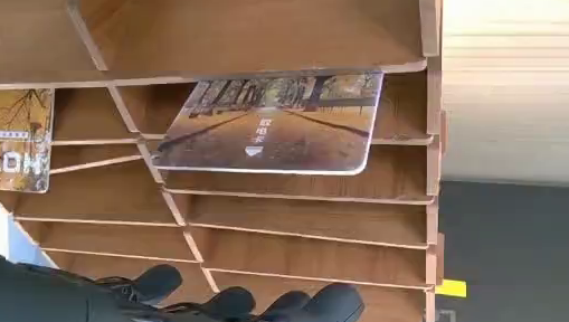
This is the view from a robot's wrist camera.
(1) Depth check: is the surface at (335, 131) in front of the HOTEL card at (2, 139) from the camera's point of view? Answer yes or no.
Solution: Yes
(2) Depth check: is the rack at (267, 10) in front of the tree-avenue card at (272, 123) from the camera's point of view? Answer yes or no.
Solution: No
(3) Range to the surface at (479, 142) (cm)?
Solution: Around 33.2 centimetres
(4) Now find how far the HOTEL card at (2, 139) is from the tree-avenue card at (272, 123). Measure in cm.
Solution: Around 12.9 centimetres
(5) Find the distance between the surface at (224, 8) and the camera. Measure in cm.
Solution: Around 15.3 centimetres
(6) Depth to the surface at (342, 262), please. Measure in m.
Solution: Around 0.203 metres
